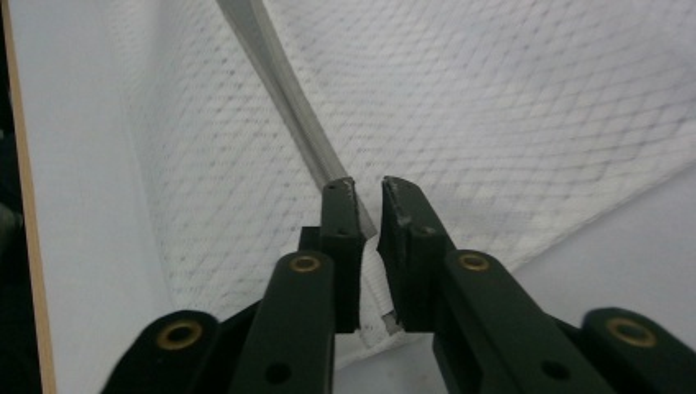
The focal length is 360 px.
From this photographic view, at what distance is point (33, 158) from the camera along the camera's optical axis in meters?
0.186

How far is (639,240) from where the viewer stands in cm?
11.2

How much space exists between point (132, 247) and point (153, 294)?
0.084ft

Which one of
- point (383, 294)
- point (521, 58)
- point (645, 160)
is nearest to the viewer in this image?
point (383, 294)

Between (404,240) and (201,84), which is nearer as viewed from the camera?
(404,240)

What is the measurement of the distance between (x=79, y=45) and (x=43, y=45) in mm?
30

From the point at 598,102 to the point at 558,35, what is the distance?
35mm

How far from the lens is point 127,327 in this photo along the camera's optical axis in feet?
0.444

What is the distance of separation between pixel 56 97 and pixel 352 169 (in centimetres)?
18.8

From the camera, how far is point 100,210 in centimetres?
16.1

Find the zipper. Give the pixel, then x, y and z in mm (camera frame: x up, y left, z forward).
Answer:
(283, 91), at (47, 28, 158)

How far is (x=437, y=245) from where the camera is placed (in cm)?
7.5

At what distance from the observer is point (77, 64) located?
0.688 feet

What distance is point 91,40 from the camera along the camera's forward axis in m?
0.217

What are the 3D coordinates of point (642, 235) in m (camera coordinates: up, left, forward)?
(-0.012, -0.094, 0.112)

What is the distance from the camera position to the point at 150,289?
5.49 inches

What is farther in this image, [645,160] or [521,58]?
[521,58]

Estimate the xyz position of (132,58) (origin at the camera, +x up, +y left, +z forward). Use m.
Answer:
(0.078, 0.122, 0.201)
